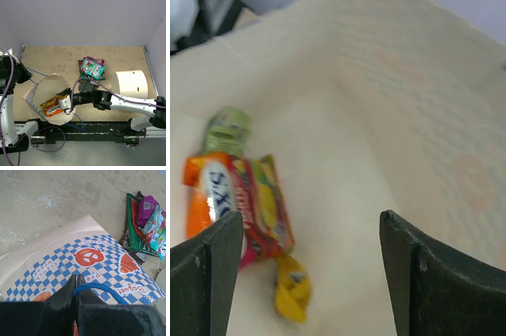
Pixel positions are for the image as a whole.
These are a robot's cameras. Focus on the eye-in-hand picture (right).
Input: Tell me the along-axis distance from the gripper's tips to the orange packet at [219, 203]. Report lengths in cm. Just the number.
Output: 10.4
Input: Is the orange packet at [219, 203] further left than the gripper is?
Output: yes
